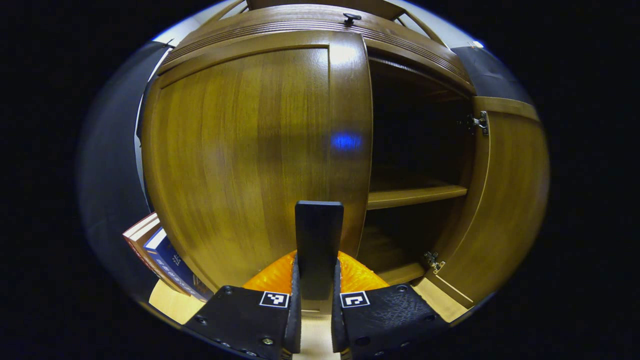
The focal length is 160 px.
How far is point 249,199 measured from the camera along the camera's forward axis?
0.410 ft

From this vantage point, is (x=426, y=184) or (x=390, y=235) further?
(x=390, y=235)

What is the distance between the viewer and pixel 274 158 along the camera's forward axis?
11.7 cm

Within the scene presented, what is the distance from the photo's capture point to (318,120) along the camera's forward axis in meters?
0.113

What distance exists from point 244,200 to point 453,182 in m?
0.363

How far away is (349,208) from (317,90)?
0.117 meters

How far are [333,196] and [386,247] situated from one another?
1.360 feet

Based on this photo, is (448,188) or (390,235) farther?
(390,235)

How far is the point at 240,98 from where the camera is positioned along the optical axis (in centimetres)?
9.8

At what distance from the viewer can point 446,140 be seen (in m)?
0.257

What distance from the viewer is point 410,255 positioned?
37.5cm

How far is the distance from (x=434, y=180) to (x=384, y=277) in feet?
0.957

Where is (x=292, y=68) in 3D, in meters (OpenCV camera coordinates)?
(-0.021, -0.102, 0.095)

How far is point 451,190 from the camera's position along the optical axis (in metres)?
0.205

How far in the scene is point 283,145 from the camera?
115 mm

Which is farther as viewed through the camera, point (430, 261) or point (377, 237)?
point (377, 237)

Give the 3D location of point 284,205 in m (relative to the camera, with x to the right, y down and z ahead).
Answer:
(-0.029, 0.022, 0.130)
